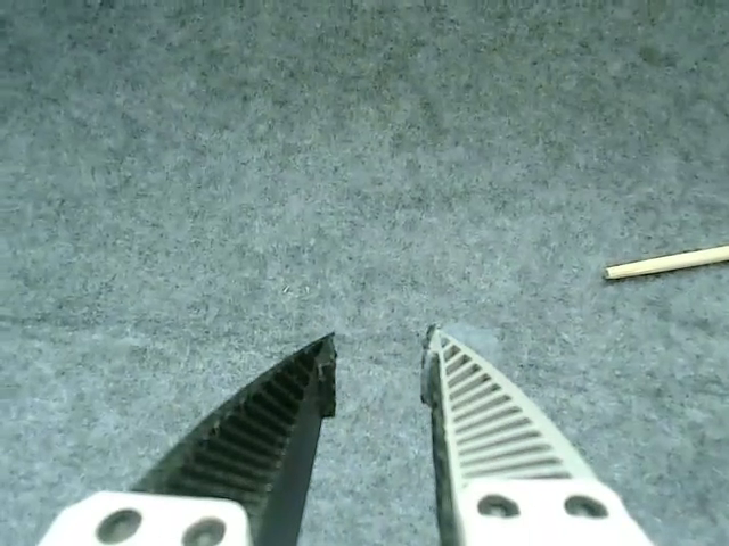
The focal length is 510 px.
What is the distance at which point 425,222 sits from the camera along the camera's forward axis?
20.4 cm

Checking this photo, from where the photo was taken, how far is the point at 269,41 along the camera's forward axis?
21.8cm

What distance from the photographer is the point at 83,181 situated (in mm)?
206

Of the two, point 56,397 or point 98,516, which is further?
point 56,397

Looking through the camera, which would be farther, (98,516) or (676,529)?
(676,529)

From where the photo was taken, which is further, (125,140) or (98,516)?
(125,140)

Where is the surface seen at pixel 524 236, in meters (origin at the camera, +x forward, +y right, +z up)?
(0.204, 0.064, 0.015)

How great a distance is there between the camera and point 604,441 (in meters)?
0.190

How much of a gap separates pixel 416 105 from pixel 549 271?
0.087 m

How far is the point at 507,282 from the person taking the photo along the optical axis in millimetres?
201

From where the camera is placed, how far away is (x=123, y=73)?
0.214 meters

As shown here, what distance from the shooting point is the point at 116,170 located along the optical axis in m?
0.207

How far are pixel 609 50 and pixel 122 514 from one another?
24.1cm

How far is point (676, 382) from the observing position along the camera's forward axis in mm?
195

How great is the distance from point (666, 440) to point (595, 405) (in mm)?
29

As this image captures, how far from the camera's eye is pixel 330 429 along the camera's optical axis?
0.189 meters

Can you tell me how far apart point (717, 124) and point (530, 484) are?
206 millimetres

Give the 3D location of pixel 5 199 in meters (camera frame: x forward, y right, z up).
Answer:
(0.204, -0.142, 0.029)

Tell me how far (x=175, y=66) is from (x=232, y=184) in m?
0.058

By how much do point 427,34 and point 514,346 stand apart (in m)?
0.135

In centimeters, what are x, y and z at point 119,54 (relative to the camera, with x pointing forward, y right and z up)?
(21.6, -10.3, 9.2)
